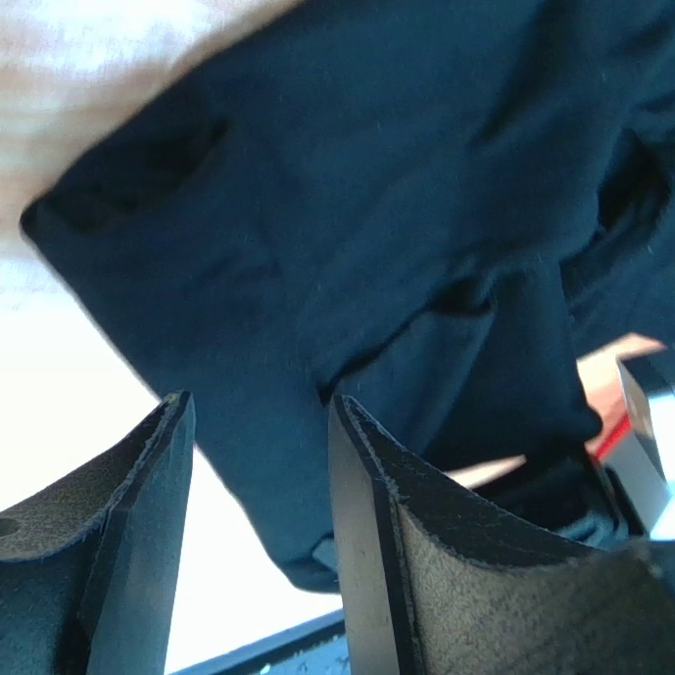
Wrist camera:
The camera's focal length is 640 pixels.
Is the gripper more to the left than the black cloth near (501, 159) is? Yes
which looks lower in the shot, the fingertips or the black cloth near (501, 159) The fingertips
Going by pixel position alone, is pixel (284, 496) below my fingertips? Yes
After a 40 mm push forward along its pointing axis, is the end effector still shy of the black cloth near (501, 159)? Yes
